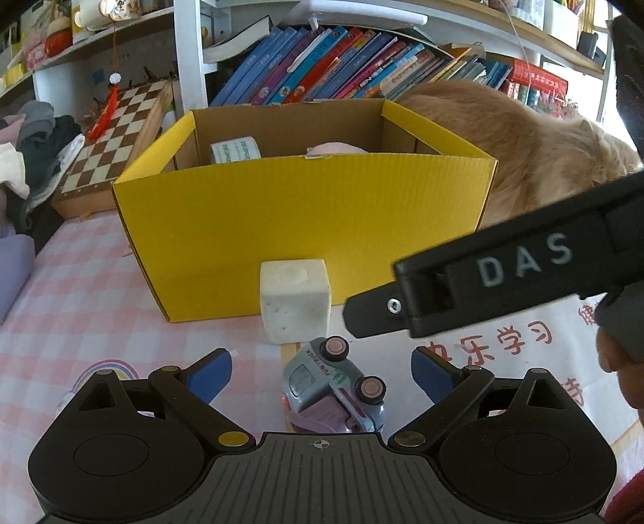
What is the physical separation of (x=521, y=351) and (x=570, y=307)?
102 mm

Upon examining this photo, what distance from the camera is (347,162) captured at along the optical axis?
15.0cm

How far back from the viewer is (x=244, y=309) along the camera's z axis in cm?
21.2

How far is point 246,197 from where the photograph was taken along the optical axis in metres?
0.154

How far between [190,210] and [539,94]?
0.853m

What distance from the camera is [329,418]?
0.430ft

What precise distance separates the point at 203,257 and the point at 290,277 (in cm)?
5.6

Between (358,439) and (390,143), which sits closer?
(358,439)

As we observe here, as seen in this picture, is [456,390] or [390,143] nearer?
[456,390]

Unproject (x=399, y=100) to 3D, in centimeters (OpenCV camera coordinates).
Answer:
(10.0, -23.5, 34.0)

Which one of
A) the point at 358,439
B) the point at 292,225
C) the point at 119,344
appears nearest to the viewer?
the point at 358,439

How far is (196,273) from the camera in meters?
0.182

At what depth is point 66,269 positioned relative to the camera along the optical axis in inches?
9.98

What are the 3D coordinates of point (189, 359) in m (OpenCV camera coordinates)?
(-0.093, 0.056, 0.188)

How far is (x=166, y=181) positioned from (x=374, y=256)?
0.137 metres

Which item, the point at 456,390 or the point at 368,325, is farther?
the point at 368,325

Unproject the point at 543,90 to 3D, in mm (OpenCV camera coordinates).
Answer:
(564, -480, 499)

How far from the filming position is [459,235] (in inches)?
7.88

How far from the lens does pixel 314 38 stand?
1.392 feet

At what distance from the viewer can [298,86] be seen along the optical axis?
485 mm

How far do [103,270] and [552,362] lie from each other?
1.402ft

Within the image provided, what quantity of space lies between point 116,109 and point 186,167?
32.4 cm

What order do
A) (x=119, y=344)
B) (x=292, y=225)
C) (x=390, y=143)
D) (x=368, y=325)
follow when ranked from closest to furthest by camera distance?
(x=368, y=325) → (x=292, y=225) → (x=119, y=344) → (x=390, y=143)
